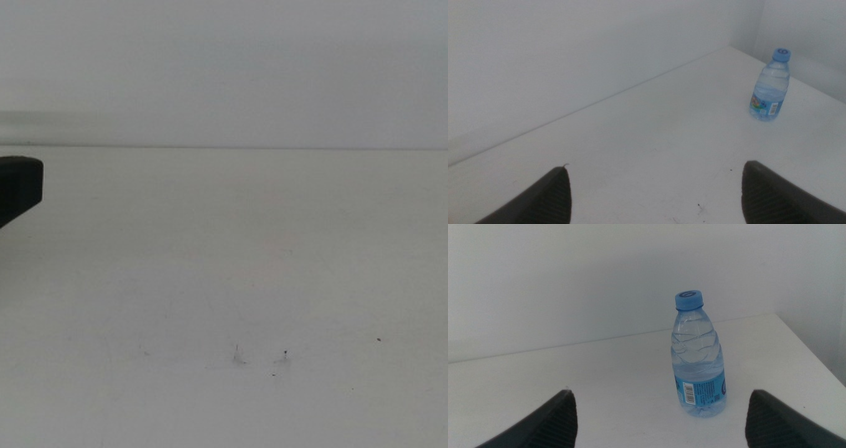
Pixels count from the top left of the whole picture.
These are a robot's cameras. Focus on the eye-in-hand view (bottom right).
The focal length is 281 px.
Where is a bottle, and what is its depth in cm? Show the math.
Pixel: (698, 356)
Endpoints: (687, 290), (705, 417)
Size in the image = √((705 − 687)² + (417 − 290)²) = 128 px
Real size ≈ 16.4 cm
Depth = focal length × real size ÷ size in the image = 281 × 16.4 ÷ 128 = 36.0 cm
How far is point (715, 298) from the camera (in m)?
0.61
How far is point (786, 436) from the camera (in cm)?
8.9
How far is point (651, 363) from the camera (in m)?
0.52
